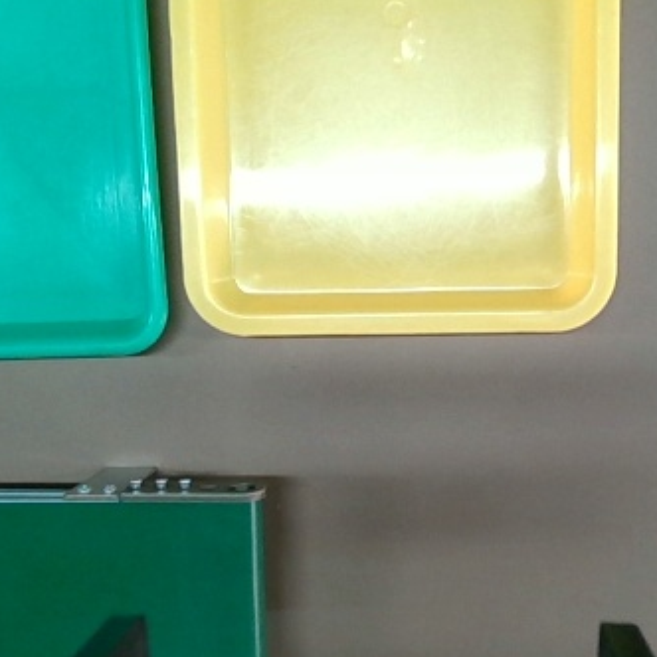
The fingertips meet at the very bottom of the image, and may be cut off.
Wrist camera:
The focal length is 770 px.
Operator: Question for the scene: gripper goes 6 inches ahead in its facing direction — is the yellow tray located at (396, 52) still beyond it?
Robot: yes
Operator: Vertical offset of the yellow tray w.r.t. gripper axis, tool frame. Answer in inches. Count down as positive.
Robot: -8.4
